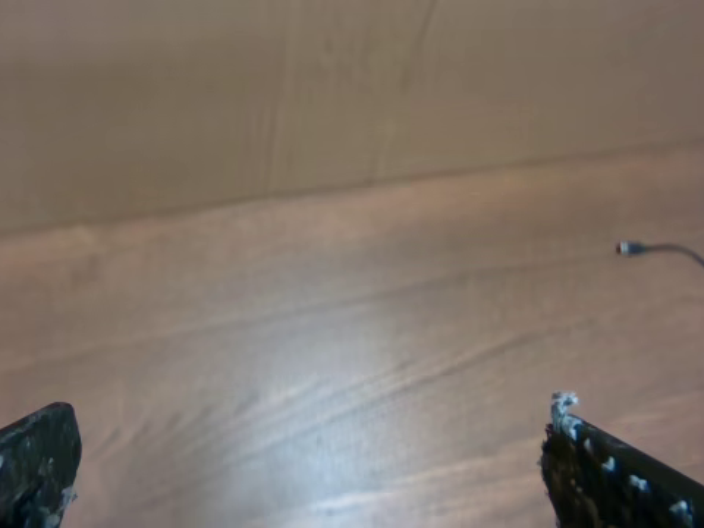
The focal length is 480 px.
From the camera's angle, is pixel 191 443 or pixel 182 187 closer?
pixel 191 443

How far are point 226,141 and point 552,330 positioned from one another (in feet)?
1.544

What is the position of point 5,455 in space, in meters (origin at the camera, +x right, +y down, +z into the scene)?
(-0.054, 0.030, 0.069)

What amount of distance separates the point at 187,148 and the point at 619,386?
1.957 feet

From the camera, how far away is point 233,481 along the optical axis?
47.8cm

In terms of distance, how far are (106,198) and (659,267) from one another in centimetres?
76.2

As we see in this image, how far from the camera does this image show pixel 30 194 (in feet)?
1.659

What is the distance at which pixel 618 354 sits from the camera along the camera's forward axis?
63.8 cm

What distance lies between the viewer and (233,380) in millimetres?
524

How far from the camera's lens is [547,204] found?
0.734 metres

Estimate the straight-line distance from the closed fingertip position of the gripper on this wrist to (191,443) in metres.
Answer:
0.450

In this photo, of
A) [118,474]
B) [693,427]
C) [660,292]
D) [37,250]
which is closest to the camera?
[118,474]

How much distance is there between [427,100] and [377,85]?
77 mm

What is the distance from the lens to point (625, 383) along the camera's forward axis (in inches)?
24.40

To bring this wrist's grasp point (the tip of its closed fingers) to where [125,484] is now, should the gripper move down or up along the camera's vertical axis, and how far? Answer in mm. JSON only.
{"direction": "down", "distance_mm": 186}

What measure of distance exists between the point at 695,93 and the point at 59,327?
0.917 m

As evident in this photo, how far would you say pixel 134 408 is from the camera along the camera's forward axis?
0.490m

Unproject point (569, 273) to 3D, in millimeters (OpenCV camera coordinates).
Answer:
(300, 13, 682)

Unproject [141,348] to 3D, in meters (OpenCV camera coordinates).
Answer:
(-0.237, 0.095, 0.519)

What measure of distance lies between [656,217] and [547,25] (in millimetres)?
399

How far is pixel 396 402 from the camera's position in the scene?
0.550 m

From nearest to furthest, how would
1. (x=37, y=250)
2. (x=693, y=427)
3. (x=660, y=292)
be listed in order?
(x=37, y=250)
(x=693, y=427)
(x=660, y=292)

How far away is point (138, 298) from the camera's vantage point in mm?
545

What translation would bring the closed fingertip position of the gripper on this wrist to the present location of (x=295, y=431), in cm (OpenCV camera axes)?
(-5.4, 14.8, 41.8)

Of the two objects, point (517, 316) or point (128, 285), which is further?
point (517, 316)

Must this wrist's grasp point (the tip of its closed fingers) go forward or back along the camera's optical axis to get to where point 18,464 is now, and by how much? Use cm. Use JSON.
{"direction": "back", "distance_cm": 2.3}
